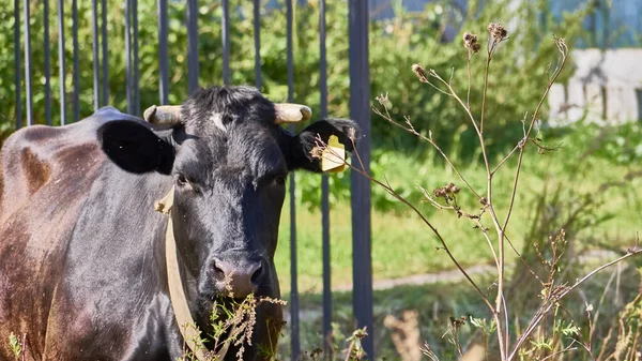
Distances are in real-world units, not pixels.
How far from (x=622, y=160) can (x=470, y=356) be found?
16.6 m

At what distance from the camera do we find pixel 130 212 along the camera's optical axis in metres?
8.04

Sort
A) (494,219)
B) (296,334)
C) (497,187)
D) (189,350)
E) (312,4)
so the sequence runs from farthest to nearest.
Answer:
(312,4)
(497,187)
(296,334)
(189,350)
(494,219)

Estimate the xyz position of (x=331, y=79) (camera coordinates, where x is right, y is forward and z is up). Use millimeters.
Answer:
(99, 23531, 981)

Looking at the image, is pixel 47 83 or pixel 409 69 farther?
pixel 409 69

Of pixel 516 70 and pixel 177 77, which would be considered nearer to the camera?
pixel 177 77

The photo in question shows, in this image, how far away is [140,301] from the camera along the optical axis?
7547mm

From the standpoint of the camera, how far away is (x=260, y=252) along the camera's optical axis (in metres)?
6.73

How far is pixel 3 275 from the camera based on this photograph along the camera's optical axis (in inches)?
356

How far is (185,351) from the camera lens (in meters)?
6.83

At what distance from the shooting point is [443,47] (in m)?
25.5

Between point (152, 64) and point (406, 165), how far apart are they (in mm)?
3289

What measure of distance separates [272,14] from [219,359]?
17622mm

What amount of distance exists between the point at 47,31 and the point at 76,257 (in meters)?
3.80

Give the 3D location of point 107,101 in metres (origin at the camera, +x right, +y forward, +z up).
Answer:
(-1.01, 11.44, 0.38)

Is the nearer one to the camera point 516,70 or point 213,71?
point 213,71

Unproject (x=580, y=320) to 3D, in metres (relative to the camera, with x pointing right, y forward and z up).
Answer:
(1.24, 11.51, -0.67)

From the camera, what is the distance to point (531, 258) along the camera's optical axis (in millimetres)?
12359

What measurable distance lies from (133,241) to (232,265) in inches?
54.3

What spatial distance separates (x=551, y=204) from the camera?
1306cm

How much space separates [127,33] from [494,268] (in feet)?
18.5

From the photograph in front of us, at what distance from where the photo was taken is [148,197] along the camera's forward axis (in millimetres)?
8016

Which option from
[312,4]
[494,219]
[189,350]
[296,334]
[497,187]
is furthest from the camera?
[312,4]
